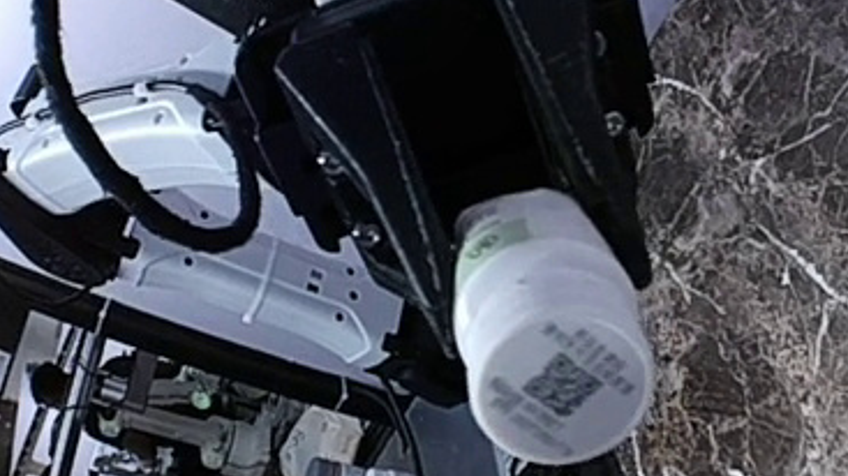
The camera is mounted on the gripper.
The width of the bottle near 548,336 is 2.6 centimeters.
Measured from the camera, the bottle near 548,336 is 10.2 centimeters away.
